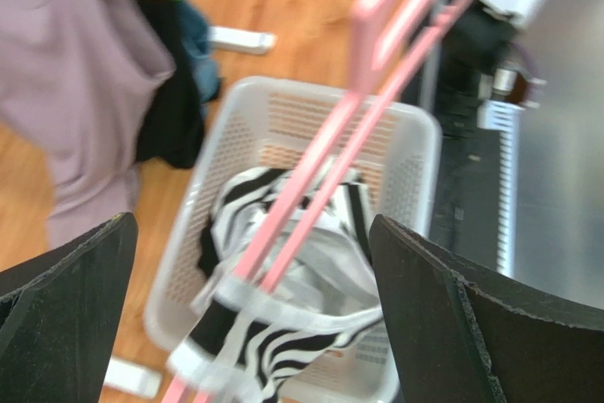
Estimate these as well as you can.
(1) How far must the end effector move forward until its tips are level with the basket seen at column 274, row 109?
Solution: 35.9 centimetres
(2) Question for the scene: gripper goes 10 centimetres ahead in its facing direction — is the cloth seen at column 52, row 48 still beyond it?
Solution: yes
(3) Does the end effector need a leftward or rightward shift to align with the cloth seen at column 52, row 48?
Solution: left
